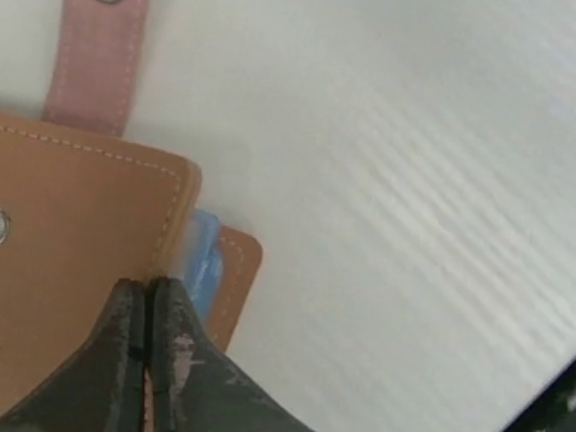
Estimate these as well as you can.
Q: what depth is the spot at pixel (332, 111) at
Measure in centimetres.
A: Approximately 17.7 cm
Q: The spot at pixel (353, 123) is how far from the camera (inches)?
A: Approximately 7.0 in
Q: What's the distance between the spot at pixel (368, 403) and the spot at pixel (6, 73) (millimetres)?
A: Approximately 118 mm
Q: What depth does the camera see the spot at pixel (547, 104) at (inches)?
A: Approximately 7.1 in
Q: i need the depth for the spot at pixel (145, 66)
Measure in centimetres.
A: Approximately 17.7 cm
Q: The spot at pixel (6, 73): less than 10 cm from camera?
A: No
